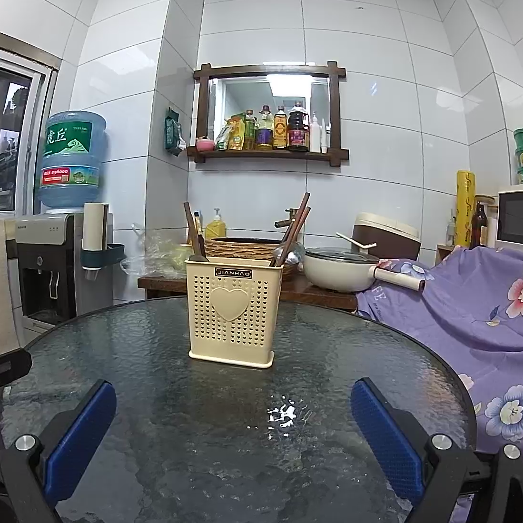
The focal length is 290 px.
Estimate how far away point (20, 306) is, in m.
1.006
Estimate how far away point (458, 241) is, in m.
1.006
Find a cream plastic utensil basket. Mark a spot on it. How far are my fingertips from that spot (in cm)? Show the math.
Where the fingertips would meet: pixel (234, 376), depth ≈ 12.9 cm
Cream plastic utensil basket: pixel (233, 296), depth ≈ 42.2 cm
Forward = object depth − fingertip depth = 42.2 − 12.9 = 29.3 cm
Right of the fingertips ≈ 0.1 cm
Down from the fingertips ≈ -3.5 cm
Straight-line distance = √(forward² + right² + down²) = √(29.3² + 0.1² + (-3.5)²) = 29.5 cm
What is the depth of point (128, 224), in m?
1.111
